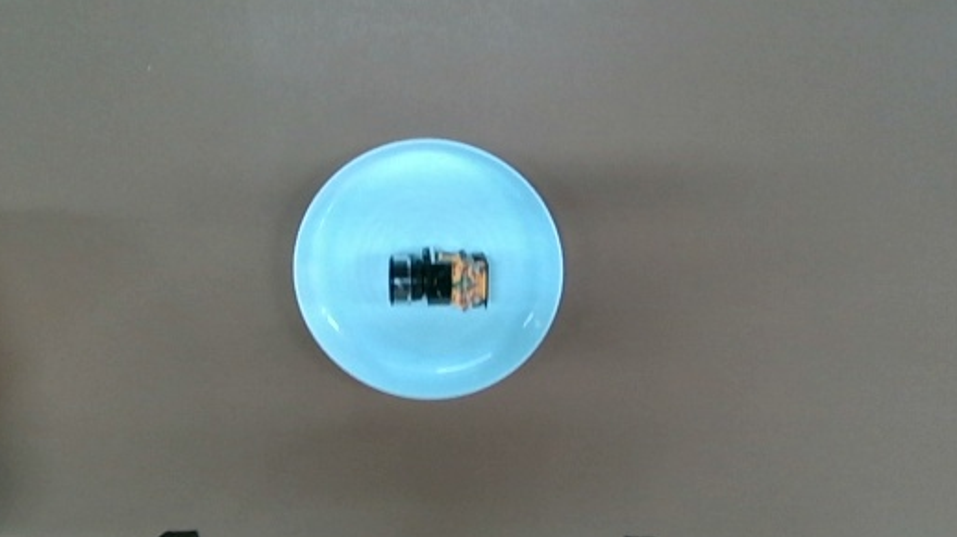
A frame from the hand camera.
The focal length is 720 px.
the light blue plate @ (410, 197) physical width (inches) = 7.2
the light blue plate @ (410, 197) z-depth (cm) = 49.6
